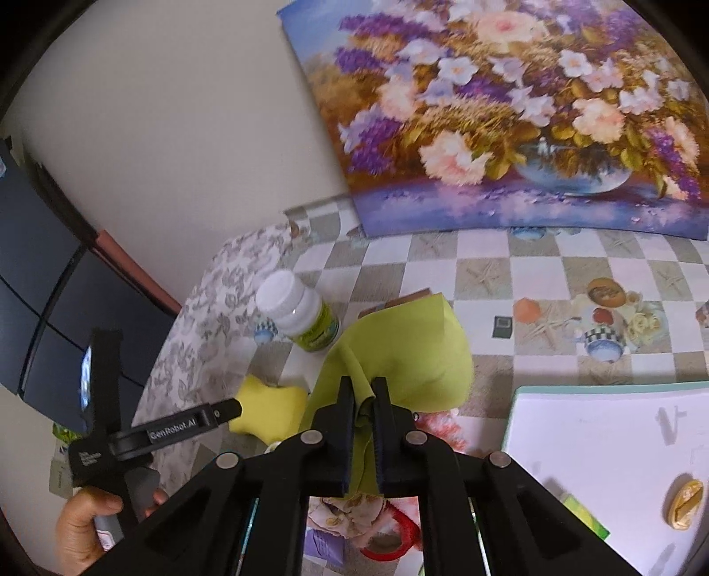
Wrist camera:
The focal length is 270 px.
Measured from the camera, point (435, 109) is 24 centimetres away.
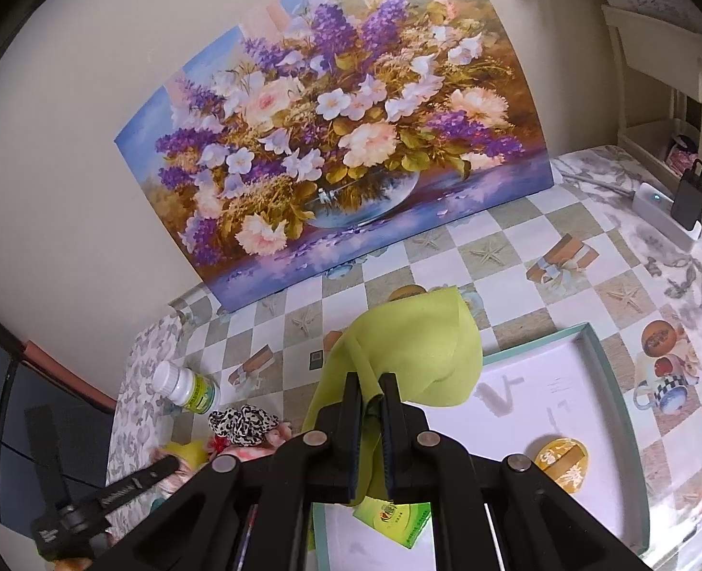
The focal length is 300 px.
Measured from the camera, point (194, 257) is 46 centimetres away.
